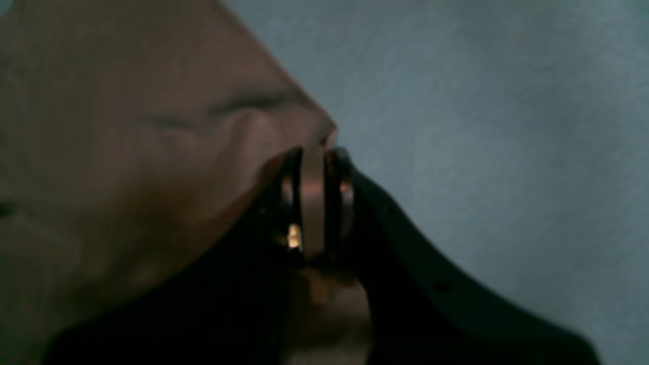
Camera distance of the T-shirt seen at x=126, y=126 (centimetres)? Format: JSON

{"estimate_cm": 11.9}

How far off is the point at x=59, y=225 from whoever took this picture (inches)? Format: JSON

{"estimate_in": 5.4}

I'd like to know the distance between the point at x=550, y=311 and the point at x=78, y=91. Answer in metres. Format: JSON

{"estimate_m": 0.214}

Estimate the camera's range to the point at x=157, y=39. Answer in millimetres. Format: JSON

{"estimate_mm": 107}

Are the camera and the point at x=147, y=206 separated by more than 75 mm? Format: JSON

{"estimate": true}

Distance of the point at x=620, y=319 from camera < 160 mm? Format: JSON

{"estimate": true}

